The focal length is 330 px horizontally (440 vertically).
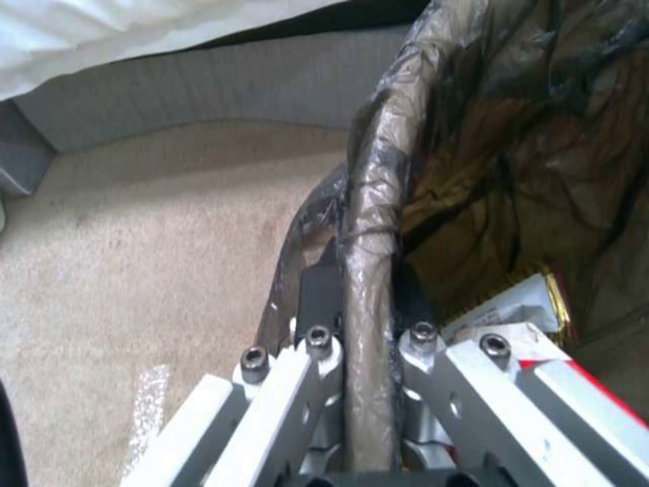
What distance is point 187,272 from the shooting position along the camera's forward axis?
0.604 meters

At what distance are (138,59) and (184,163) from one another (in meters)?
0.170

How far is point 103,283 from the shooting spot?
1.990 ft

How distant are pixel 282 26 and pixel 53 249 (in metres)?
0.553

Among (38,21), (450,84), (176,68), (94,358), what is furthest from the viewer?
(176,68)

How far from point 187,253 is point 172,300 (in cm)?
7.4

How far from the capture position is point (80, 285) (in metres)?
0.610

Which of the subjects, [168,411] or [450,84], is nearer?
[450,84]

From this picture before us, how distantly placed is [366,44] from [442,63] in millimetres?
479

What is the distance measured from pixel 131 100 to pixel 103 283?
0.300 m

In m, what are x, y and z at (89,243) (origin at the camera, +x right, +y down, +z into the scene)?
(-0.464, -0.006, 0.648)

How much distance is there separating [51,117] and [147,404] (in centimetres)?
53.1

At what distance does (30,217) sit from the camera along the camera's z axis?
0.691 m

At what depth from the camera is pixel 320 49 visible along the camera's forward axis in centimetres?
58.8

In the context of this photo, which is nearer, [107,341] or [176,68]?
[107,341]

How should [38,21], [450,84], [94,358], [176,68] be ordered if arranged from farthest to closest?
1. [176,68]
2. [94,358]
3. [38,21]
4. [450,84]

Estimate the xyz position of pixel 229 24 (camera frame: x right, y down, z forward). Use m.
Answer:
(-0.139, -0.244, 0.481)

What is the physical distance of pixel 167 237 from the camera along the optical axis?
0.638 meters

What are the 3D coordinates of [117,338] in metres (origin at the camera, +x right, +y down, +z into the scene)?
(-0.353, 0.117, 0.559)

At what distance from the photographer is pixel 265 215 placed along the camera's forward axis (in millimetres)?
641

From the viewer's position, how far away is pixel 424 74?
12.8 cm

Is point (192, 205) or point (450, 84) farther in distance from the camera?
point (192, 205)

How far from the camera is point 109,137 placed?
756 mm
